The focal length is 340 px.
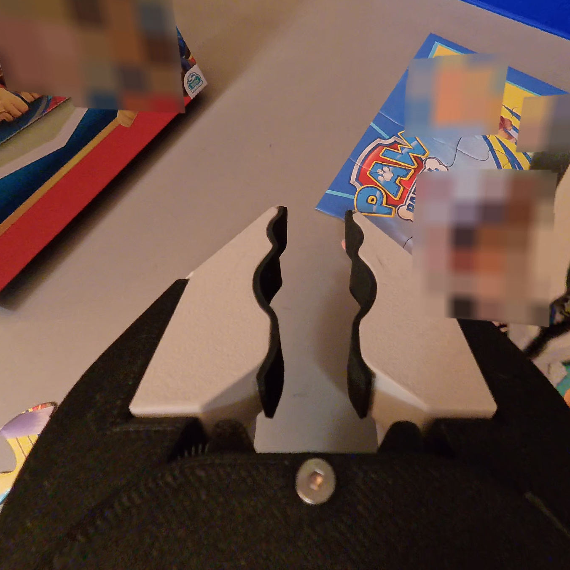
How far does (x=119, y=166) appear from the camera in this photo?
7.83 inches

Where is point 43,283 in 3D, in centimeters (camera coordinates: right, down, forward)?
(-12.8, -0.4, 20.1)

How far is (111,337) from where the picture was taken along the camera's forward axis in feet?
0.629

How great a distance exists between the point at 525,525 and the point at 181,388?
0.060m

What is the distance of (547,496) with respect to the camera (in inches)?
2.04

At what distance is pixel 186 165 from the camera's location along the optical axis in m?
0.213

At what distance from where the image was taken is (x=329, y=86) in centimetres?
22.2

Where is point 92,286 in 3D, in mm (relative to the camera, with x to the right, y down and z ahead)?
(-102, -3, 199)

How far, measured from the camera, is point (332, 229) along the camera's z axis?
0.198m

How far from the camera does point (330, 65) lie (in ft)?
0.741

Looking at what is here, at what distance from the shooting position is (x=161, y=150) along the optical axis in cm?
21.7

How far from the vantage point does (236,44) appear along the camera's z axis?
234 millimetres

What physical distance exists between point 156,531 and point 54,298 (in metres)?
0.183

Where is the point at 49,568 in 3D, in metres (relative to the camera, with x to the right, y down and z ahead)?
(-0.028, 0.034, 0.050)
